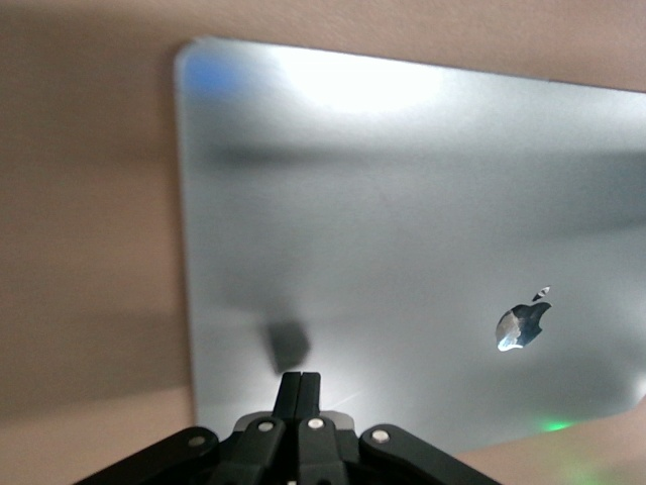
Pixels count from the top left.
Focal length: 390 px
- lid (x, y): (404, 223)
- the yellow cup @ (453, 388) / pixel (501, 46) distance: Not in this picture
